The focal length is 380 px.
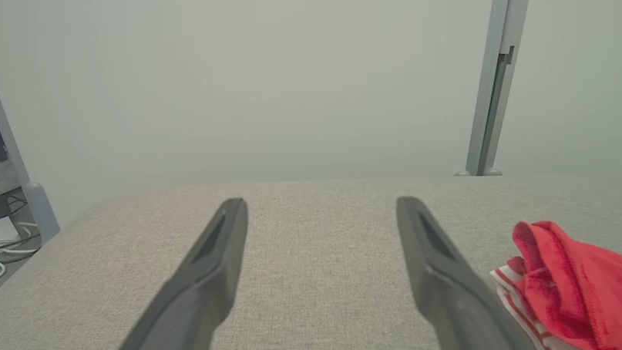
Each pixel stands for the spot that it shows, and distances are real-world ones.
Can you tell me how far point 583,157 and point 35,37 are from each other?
1163 millimetres

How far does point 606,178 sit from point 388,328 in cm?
43.9

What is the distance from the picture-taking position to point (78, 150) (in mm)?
832

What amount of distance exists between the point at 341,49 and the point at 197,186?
0.390 meters

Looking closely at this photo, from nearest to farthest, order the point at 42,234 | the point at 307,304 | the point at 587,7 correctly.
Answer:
the point at 307,304
the point at 587,7
the point at 42,234

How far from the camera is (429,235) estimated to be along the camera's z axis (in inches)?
3.53

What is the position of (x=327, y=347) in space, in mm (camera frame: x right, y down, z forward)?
(12, 124, 268)

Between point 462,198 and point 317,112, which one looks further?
point 317,112

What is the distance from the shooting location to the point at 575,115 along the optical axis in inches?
30.57

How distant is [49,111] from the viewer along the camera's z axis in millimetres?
793

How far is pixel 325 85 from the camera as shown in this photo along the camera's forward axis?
2.497 feet

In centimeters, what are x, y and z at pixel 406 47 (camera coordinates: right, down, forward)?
(18.7, -24.7, 72.7)

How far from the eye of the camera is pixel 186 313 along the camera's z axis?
0.230ft

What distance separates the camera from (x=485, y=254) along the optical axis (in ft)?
1.131

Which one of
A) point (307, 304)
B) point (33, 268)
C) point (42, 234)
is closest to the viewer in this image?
point (307, 304)

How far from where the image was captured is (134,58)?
2.440 ft

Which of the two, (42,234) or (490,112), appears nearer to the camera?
(490,112)

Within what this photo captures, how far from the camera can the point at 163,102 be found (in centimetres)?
78.1

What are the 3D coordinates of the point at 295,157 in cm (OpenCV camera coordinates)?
(-3.2, -3.7, 82.9)

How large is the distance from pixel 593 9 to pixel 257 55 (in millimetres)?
653

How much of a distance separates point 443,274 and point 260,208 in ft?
1.280

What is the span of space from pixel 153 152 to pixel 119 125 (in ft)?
0.283

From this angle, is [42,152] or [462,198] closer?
[462,198]
